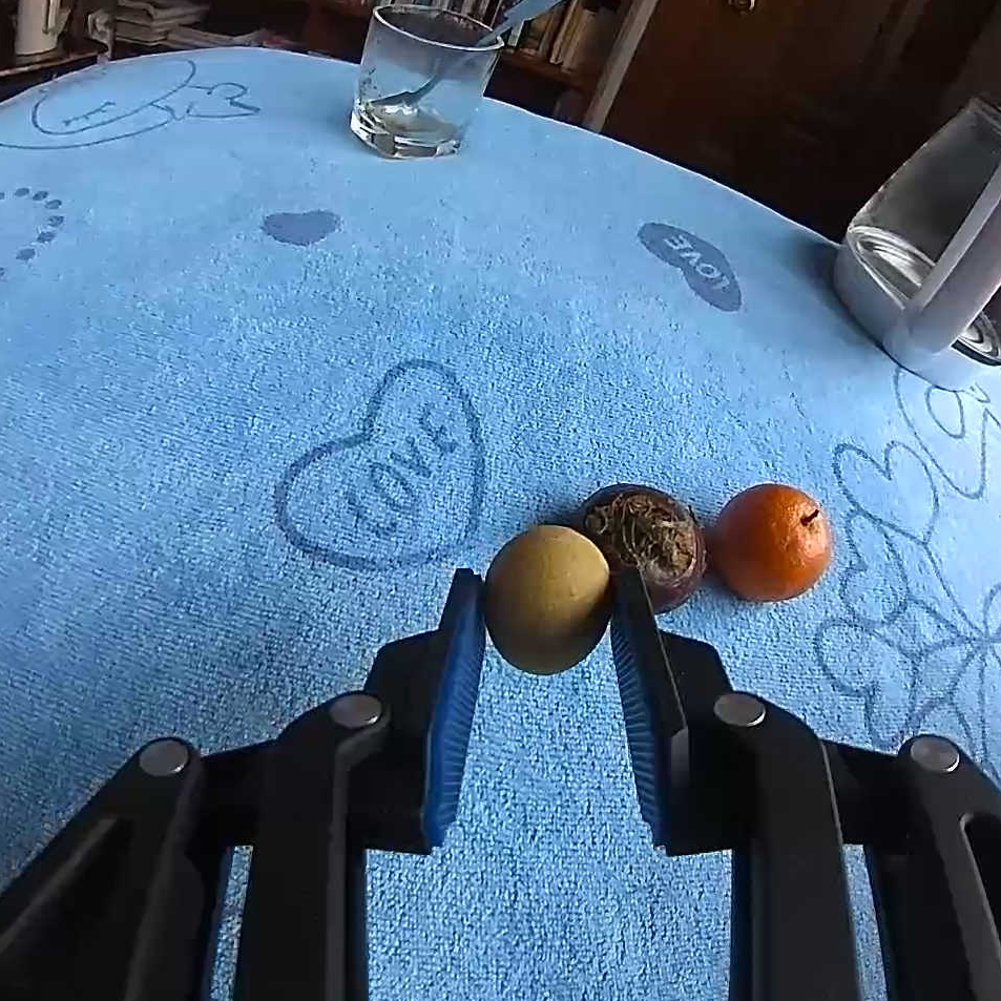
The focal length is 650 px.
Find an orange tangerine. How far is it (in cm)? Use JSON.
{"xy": [770, 541], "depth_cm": 18.6}
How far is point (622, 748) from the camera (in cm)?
15.1
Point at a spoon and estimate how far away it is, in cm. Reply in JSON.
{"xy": [533, 6], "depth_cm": 26.8}
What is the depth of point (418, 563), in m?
0.169
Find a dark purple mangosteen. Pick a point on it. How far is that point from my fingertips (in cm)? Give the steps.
Where the fingertips would meet: pixel (544, 589), depth ≈ 13.1 cm
Dark purple mangosteen: pixel (646, 544), depth ≈ 17.5 cm
Forward = object depth - fingertip depth = 17.5 - 13.1 = 4.4 cm
Right of the fingertips ≈ 2.8 cm
Down from the fingertips ≈ -0.1 cm
Straight-line distance = √(forward² + right² + down²) = √(4.4² + 2.8² + (-0.1)²) = 5.2 cm
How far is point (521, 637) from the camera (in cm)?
11.2
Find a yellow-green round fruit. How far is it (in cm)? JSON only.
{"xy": [546, 607], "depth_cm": 11.2}
